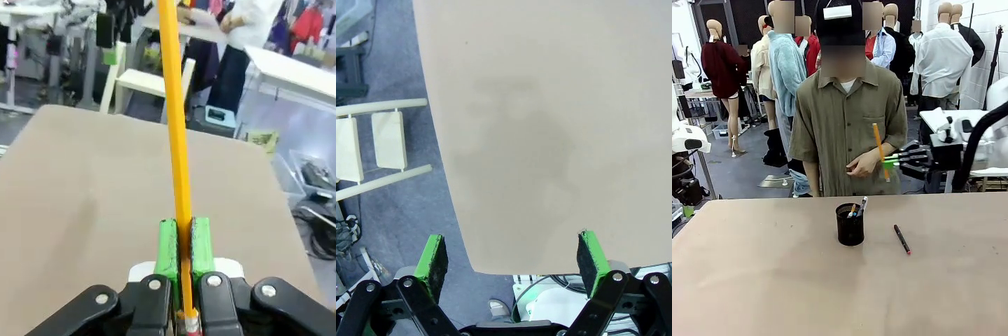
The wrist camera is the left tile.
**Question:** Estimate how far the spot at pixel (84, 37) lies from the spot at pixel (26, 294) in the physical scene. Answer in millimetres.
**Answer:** Approximately 2125 millimetres.

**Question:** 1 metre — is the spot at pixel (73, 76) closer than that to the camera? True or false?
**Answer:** false

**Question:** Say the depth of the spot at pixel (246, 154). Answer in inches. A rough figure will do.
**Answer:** 32 inches.

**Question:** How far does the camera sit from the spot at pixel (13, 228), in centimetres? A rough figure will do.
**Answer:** The camera is 46 centimetres from the spot at pixel (13, 228).

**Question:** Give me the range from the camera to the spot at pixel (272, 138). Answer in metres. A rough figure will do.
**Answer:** Maybe 2.35 metres.

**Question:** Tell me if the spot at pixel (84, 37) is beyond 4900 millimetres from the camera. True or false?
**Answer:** false

